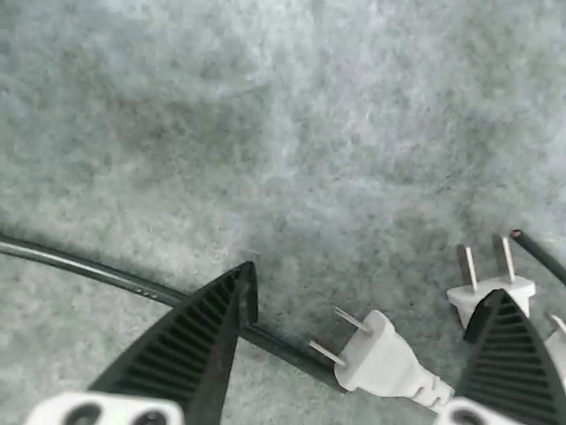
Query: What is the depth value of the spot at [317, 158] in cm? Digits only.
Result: 12.3
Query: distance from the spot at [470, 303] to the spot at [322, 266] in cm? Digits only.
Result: 4.8
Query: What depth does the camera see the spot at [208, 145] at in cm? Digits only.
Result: 12.0
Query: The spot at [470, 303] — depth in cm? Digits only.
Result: 12.8
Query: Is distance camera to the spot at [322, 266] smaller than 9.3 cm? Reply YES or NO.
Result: NO
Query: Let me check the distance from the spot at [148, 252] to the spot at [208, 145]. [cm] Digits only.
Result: 3.8
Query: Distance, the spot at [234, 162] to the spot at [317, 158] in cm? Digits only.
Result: 2.5
